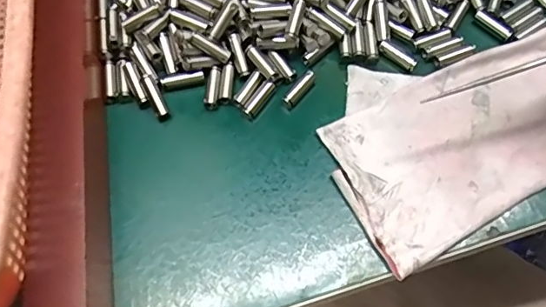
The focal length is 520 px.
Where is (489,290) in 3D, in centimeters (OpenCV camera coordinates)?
(16.6, 10.5, 39.1)

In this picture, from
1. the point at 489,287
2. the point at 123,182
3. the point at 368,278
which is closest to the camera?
the point at 368,278

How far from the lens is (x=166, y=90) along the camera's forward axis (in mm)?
299

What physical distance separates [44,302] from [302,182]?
13.0 centimetres

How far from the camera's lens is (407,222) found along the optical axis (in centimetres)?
25.9

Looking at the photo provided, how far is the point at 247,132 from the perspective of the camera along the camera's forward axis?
0.940 feet

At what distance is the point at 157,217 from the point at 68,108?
70mm

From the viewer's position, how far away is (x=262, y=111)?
0.291m

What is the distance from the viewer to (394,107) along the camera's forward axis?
289mm

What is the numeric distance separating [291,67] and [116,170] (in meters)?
0.114

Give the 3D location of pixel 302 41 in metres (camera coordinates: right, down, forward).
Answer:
(0.017, -0.065, 0.297)

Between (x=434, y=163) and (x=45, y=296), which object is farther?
(x=434, y=163)

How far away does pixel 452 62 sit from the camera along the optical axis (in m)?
0.295

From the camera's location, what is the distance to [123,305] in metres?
0.252

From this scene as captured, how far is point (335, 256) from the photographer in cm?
25.6

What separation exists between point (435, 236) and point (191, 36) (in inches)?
6.65

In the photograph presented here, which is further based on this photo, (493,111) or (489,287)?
(489,287)

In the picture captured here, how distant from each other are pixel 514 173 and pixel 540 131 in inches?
1.29

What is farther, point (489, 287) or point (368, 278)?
point (489, 287)

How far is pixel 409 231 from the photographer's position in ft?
0.842

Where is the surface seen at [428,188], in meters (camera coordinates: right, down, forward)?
(0.081, 0.018, 0.266)

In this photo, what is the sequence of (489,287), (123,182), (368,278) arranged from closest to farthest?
(368,278)
(123,182)
(489,287)

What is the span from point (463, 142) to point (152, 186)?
169 millimetres
